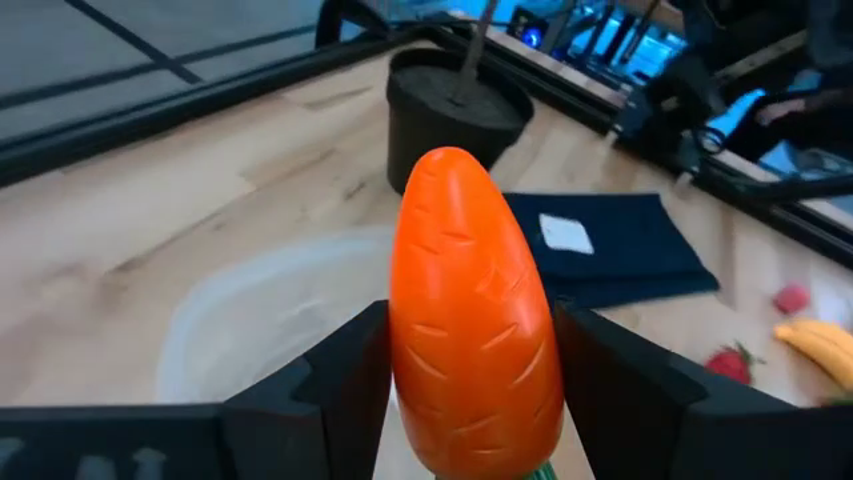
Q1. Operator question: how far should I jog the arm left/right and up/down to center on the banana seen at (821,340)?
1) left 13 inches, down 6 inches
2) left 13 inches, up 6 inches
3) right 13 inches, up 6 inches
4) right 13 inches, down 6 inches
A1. 4) right 13 inches, down 6 inches

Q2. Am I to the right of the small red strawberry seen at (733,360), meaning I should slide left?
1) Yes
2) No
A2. 2) No

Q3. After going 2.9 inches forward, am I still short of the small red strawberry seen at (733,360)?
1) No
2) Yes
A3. 2) Yes

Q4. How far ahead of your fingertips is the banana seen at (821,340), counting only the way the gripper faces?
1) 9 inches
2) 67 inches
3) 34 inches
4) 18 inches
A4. 1) 9 inches

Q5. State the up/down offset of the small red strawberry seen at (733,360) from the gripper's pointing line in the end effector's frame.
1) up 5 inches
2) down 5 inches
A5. 2) down 5 inches

